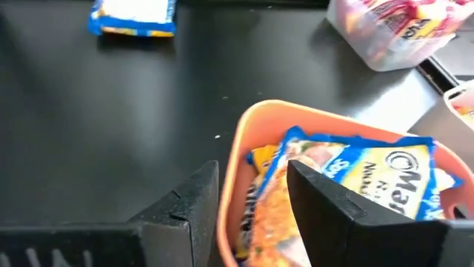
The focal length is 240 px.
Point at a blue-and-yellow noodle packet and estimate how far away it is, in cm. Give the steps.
Position in the image: (138, 18)
Edges: (89, 18), (172, 18)
Size in the image = 172 − 89 = 83 px
Physical size ≈ 10.4 cm
Distance = focal length × physical size ÷ size in the image = 240 × 10.4 ÷ 83 = 30.1 cm
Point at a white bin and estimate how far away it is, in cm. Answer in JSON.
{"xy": [441, 124], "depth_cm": 25.7}
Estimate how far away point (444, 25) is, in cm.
33.6
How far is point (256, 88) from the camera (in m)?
0.328
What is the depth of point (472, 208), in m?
0.198
